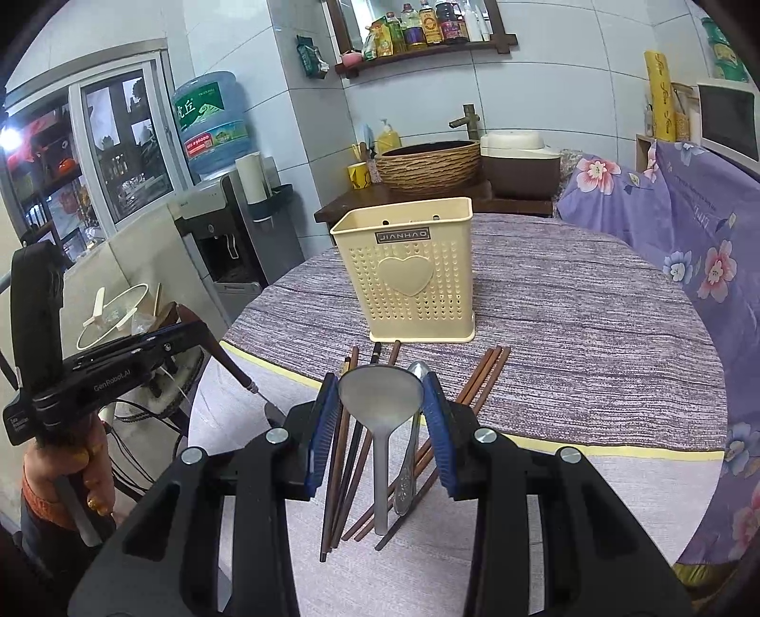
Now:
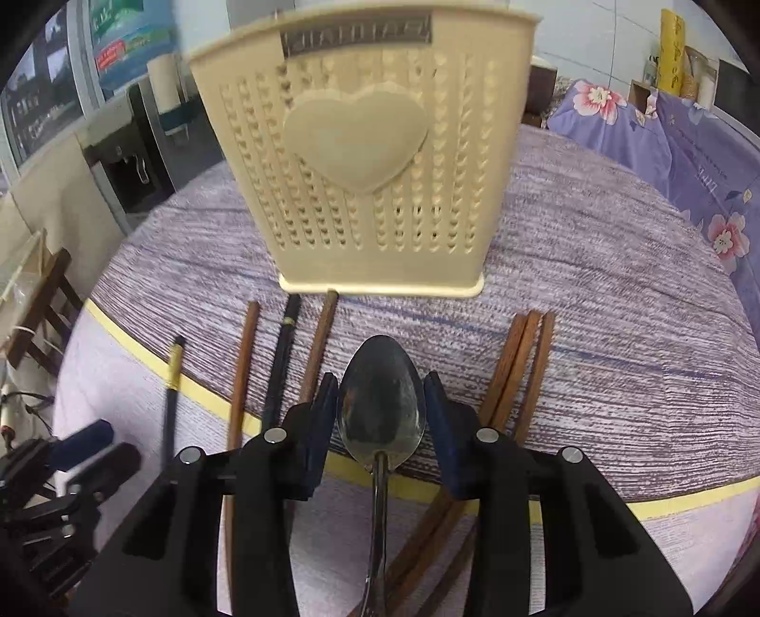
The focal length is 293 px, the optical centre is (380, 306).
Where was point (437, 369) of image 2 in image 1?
[445, 373]
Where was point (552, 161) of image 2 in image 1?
[543, 248]
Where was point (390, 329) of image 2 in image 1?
[425, 357]
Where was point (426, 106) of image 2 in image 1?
[431, 261]
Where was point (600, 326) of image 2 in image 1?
[541, 352]
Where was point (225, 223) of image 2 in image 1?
[329, 303]
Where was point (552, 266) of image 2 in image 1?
[518, 323]
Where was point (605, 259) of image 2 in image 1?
[558, 314]
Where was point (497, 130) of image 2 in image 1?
[460, 267]
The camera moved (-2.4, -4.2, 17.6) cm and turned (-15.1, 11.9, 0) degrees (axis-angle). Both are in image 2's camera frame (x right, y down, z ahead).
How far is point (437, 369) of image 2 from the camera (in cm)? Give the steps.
In image 1: (445, 373)
Lens distortion: small
Corrected for the turn = (445, 373) rotated by (15.1, -11.9, 0) degrees = (382, 294)
Parallax in y = 294 - 369 = -75 px
Pixels from centre = 294 - 306 = -12 px
Depth = (focal length * move down - pixels from centre * move ahead) / parallax = (293 * (-4.2) - (-12) * 17.6) / (-75) = (-1230.6 - (-211.2)) / (-75) = -1019.4 / (-75) = 13.6 cm
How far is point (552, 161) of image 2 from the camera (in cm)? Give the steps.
In image 1: (543, 248)
Lens distortion: too large to triangulate
Depth by eye: about 29.4 cm
